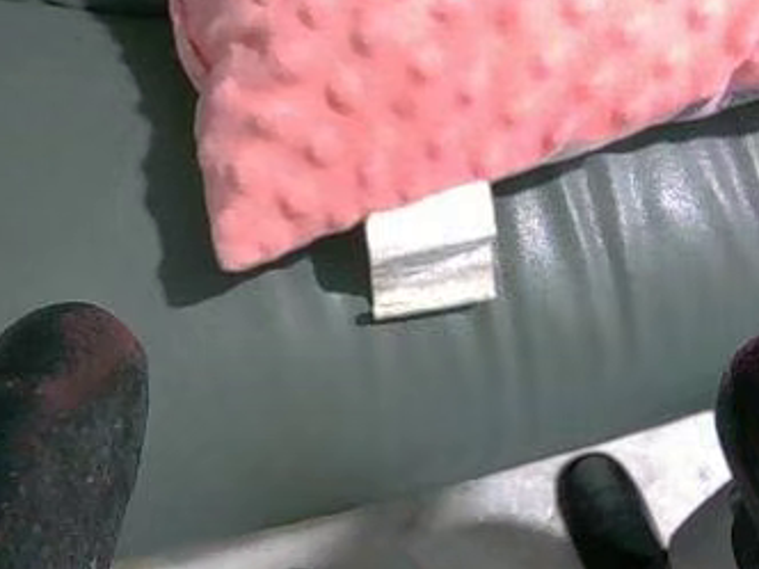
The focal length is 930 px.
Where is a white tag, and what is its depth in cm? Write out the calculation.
Location: (430, 247)
Edge pixels: (369, 263), (497, 240)
Span in the image = √((497 - 369)² + (263 - 240)²) = 130 px
True span ≈ 4.4 cm
Depth = focal length × true span / span in the image = 930 × 4.4 / 130 = 31.5 cm
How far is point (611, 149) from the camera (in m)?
0.350
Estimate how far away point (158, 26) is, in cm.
36.8
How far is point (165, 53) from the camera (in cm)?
36.1
